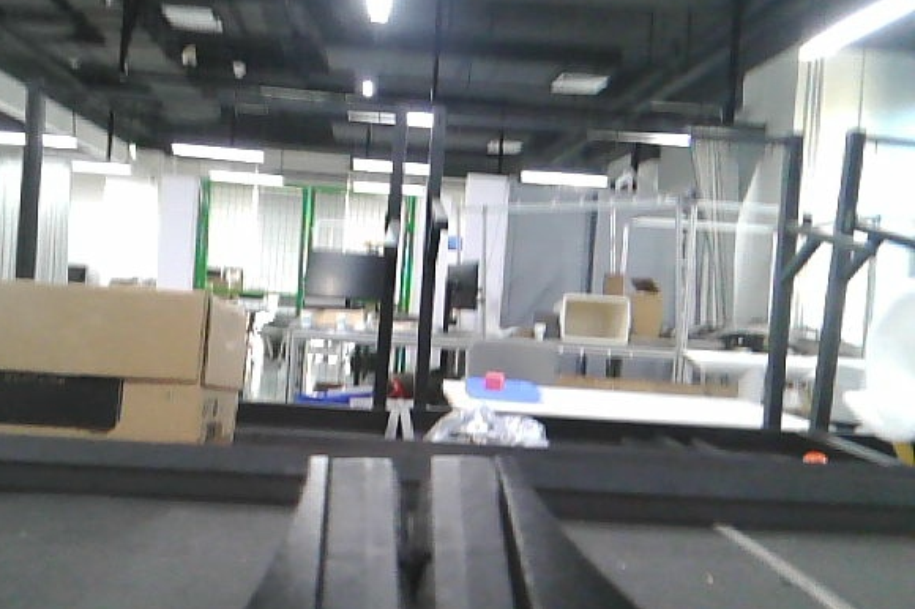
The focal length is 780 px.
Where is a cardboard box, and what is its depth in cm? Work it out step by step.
Position in the image: (5, 355)
Edge pixels: (69, 434), (77, 286)
Apparent size = sqrt((77 - 69)^2 + (434 - 286)^2) = 148 px
Real size: about 20.7 cm
Depth = focal length * real size / apparent size = 780 * 20.7 / 148 = 109.1 cm
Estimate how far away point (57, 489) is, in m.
1.062
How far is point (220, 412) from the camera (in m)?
1.204
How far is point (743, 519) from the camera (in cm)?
106.8
